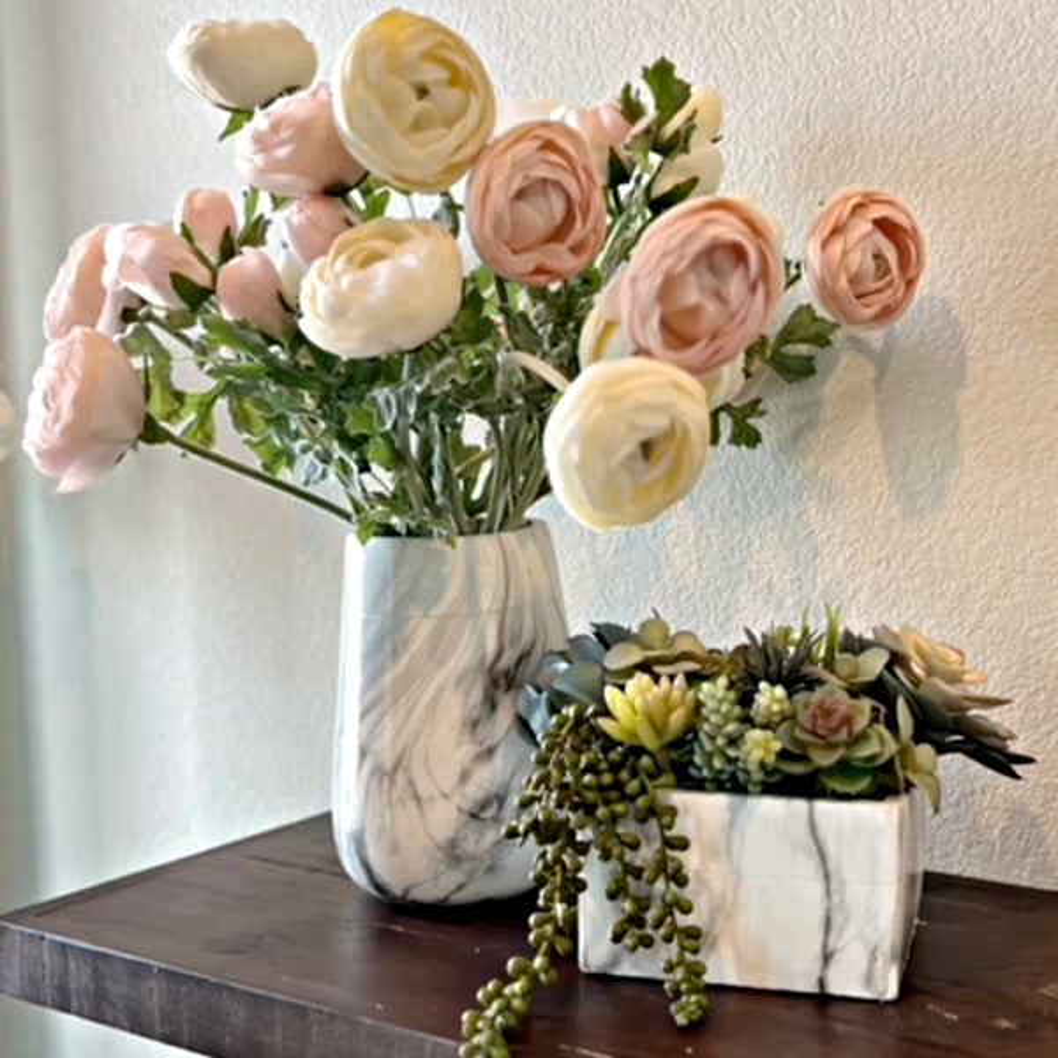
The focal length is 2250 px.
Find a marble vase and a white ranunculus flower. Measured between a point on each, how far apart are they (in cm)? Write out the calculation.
Marble vase: at (438, 709), depth ~ 117.8 cm
White ranunculus flower: at (413, 101), depth ~ 105.2 cm
Gap in the image plane ~ 29.4 cm
Depth gap = 117.8 - 105.2 = 12.6 cm
Straight-line distance = sqrt(gap in the image plane**2 + depth gap**2) = sqrt(29.4**2 + 12.6**2) = 32.0 cm
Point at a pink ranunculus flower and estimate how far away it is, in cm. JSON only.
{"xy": [702, 283], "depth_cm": 105.0}
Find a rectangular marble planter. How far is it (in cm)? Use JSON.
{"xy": [787, 893], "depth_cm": 105.2}
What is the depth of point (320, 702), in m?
1.530
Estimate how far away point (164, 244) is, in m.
1.131
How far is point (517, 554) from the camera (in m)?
1.200
